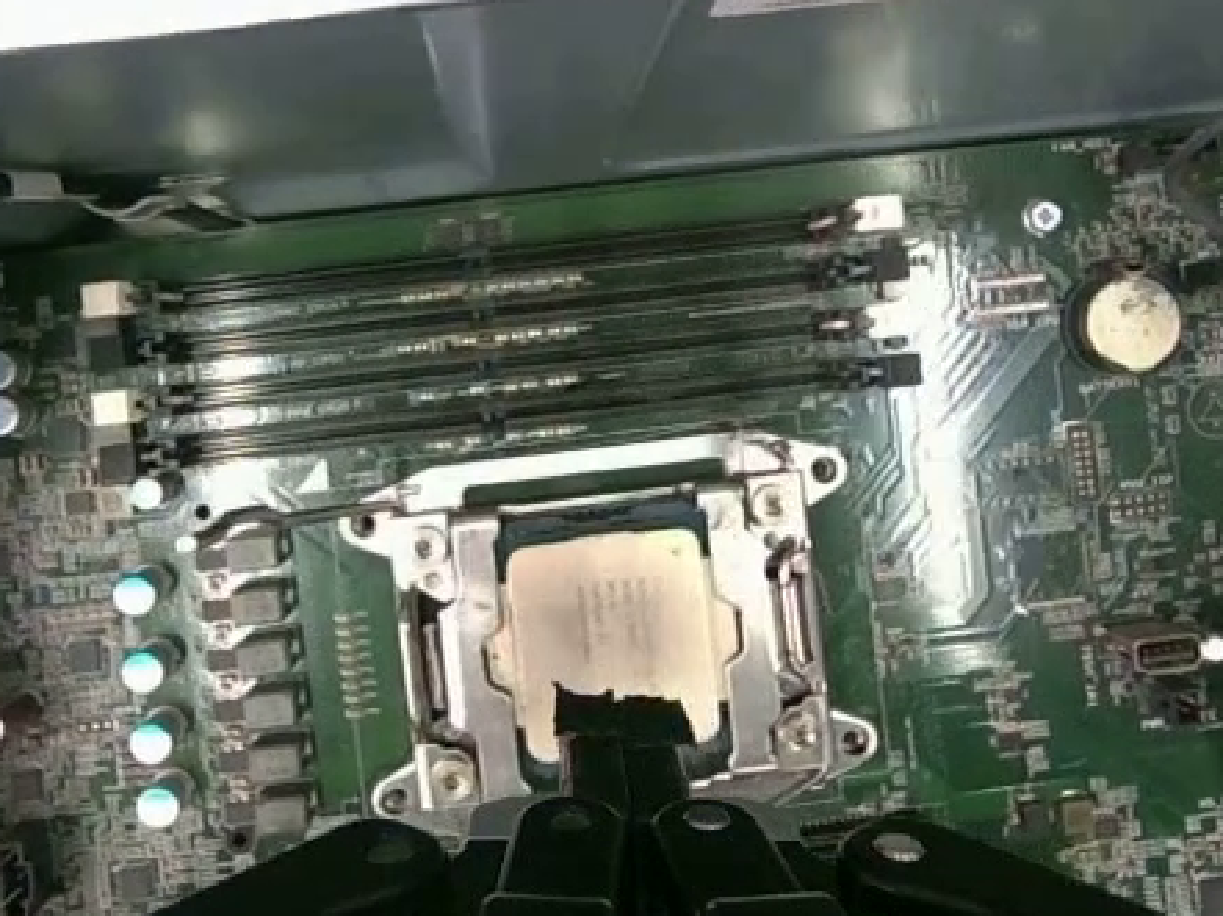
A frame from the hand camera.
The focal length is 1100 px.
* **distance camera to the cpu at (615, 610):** 8.5 in
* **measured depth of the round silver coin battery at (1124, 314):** 8.8 in
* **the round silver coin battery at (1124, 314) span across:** 0.9 in
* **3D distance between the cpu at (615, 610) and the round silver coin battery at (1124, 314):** 4.7 in
